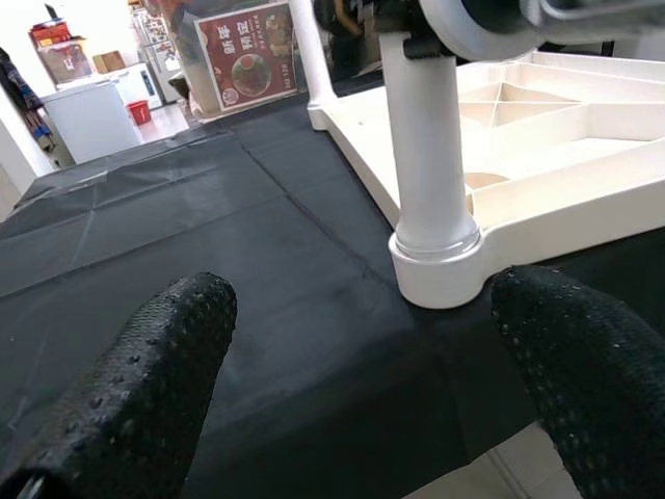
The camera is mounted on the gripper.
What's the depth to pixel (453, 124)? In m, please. 0.191m
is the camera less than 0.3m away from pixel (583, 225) Yes
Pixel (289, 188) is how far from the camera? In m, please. 0.429m
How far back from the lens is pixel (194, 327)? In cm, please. 7.8cm
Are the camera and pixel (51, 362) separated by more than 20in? No
